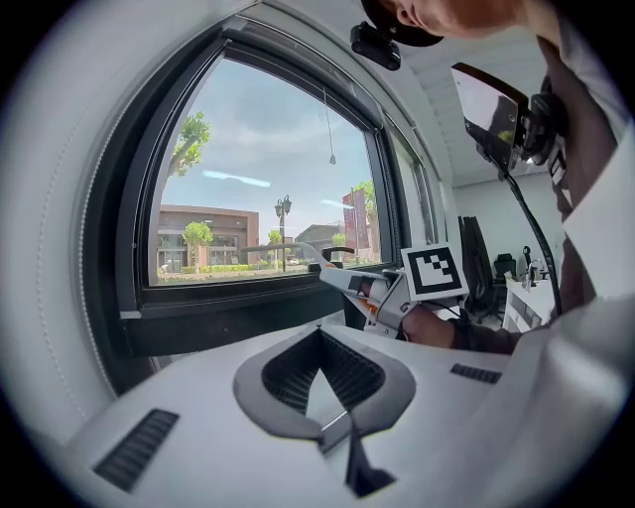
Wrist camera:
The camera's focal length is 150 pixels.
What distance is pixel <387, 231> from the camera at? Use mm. 657
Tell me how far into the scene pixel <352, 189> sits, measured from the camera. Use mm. 574
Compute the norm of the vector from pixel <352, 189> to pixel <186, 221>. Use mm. 562
